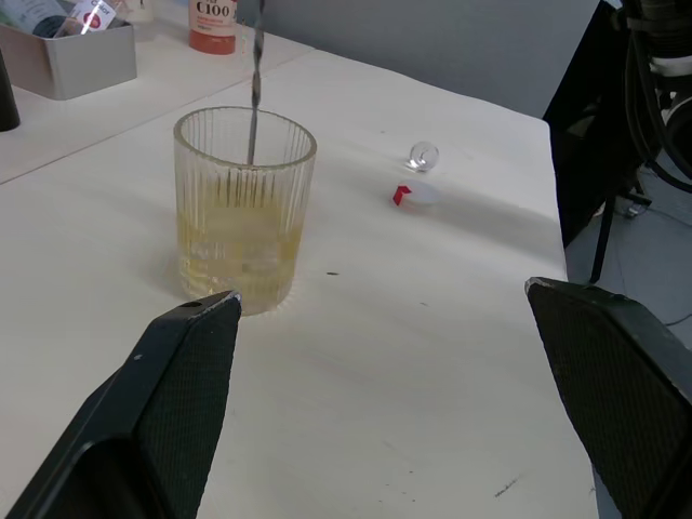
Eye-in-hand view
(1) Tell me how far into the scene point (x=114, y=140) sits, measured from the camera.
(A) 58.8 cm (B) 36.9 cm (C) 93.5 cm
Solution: (B)
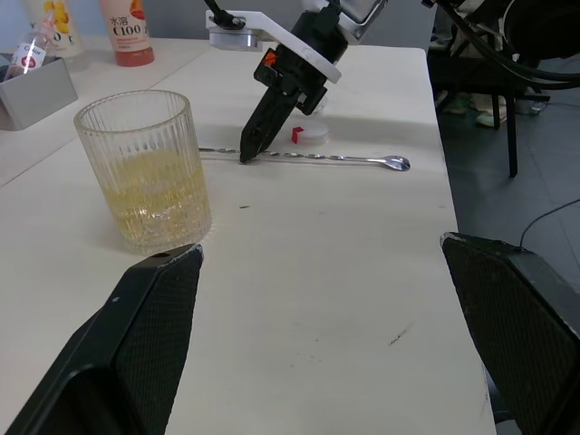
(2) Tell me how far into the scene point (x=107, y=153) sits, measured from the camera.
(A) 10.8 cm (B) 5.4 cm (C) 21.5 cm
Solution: (C)
